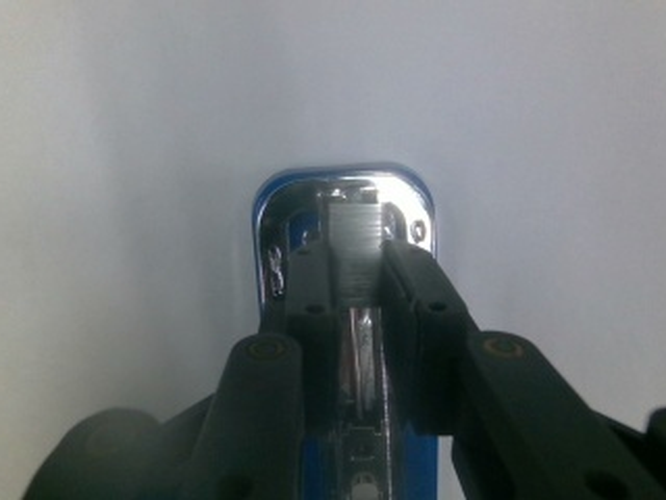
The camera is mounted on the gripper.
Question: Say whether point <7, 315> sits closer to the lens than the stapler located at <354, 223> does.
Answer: no

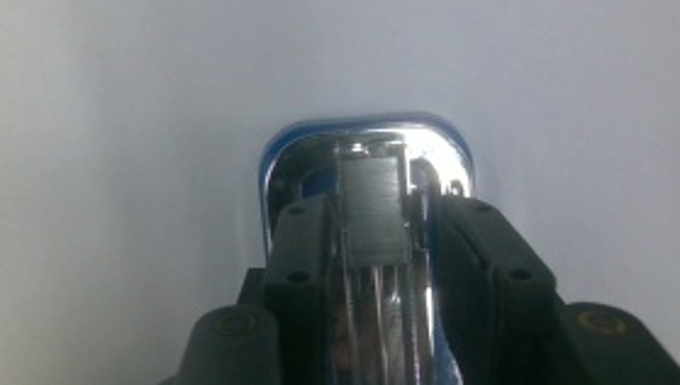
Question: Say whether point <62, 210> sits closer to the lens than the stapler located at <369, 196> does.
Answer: no

